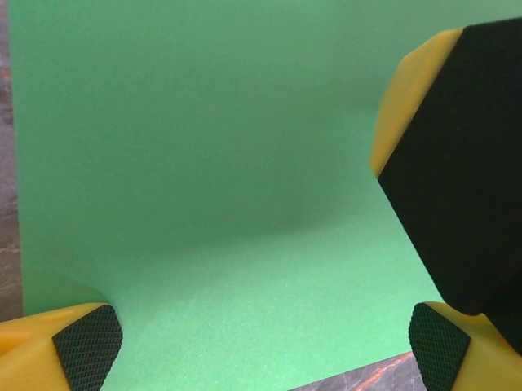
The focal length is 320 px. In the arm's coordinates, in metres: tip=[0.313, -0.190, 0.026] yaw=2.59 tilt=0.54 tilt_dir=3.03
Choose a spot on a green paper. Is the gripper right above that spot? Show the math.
Green paper: at (201, 195)
Spot straight below the gripper: (238, 290)
Error right in the image ≈ -0.010 m
Error up in the image ≈ 0.034 m
Image right, in the arm's axes = (cos(yaw), sin(yaw)) = (cos(2.59), sin(2.59)) = (-0.852, 0.524)
Image up, in the arm's axes = (-sin(yaw), cos(yaw)) = (-0.524, -0.852)
Move = error right × image right + error up × image up = -0.010 × (-0.852, 0.524) + 0.034 × (-0.524, -0.852) = (-0.009, -0.034) m
New position = tip + move = (0.313, -0.190) + (-0.009, -0.034) = (0.304, -0.224) m
Distance to move = √((-0.009)² + (-0.034)²) = 0.035 m
Lined up (within 0.02 m)? 0.035 ≥ 0.02, so no
